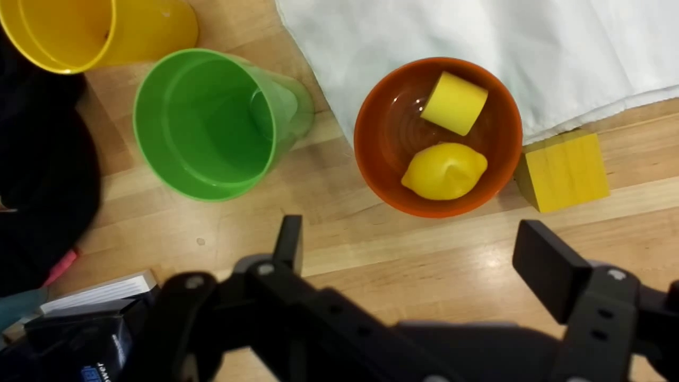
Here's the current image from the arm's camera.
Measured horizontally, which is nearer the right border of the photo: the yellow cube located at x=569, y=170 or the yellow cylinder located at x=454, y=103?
the yellow cube
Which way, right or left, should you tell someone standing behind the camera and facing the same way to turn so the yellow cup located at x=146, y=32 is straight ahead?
left
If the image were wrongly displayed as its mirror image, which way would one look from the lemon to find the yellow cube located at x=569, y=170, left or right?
left
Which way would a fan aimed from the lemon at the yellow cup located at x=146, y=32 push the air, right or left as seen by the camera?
left
